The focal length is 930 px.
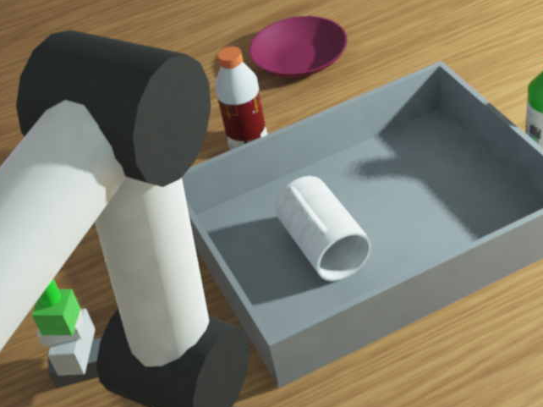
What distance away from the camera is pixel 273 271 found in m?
1.109

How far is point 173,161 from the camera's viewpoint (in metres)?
0.629

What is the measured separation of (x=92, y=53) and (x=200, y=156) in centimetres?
67.4

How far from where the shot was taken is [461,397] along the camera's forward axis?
0.954 metres

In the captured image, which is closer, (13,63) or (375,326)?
(375,326)

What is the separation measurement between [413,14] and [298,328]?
0.684 m

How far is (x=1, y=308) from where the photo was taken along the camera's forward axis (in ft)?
1.781

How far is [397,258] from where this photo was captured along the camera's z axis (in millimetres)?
1095

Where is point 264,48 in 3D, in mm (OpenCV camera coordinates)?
(-11, -237, 1419)

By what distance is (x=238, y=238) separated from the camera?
1.157 meters

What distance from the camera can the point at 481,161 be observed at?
46.93 inches

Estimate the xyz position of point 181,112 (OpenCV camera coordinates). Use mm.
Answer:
(-60, -61, 623)

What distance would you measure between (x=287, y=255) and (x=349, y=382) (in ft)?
0.651

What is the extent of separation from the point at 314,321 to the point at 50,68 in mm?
445

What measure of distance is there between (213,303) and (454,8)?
0.655 m

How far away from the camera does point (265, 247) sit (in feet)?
3.736

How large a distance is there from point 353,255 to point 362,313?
0.130 m

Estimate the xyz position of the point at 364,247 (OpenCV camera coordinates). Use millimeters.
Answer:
(108, 51, 1082)

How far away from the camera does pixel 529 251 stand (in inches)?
41.21
